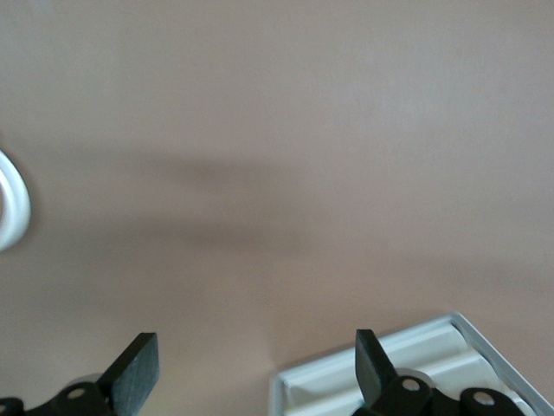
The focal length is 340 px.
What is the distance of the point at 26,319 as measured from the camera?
0.486m

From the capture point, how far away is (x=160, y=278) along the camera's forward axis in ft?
1.531

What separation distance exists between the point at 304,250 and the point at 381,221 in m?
0.108

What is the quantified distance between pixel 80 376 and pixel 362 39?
61.7cm

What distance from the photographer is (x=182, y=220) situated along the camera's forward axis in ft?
1.457

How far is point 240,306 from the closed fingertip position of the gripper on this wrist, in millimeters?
323

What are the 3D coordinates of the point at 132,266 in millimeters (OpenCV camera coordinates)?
(-203, 76, 462)

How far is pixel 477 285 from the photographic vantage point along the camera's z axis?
462mm

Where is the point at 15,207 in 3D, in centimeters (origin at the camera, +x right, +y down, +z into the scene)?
(-33.8, -0.5, 42.4)

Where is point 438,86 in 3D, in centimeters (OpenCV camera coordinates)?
(18.9, -14.9, 39.7)

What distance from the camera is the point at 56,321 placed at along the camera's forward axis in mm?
487

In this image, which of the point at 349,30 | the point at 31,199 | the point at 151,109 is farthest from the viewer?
the point at 31,199

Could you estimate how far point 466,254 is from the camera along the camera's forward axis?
1.477 ft

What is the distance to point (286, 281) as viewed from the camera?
465 mm

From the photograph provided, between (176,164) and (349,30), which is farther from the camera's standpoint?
(176,164)

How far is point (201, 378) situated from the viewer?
20.05 inches

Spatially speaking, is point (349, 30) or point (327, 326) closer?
point (349, 30)

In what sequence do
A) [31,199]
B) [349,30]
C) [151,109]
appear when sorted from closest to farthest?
[349,30]
[151,109]
[31,199]

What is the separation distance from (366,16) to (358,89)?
0.261 ft

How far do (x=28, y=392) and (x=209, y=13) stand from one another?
0.610 metres

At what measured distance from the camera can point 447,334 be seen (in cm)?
44.9

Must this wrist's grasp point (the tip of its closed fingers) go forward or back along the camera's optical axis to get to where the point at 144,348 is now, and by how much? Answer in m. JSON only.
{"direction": "back", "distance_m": 0.029}

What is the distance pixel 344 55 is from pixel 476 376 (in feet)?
1.329

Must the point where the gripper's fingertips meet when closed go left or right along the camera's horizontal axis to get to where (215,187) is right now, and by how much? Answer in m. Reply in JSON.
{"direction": "left", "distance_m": 0.073}

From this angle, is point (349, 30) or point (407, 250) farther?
point (407, 250)

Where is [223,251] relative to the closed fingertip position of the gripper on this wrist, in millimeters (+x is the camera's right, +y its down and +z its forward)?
(-65, -8, 291)

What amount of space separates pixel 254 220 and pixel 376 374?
13.27 inches
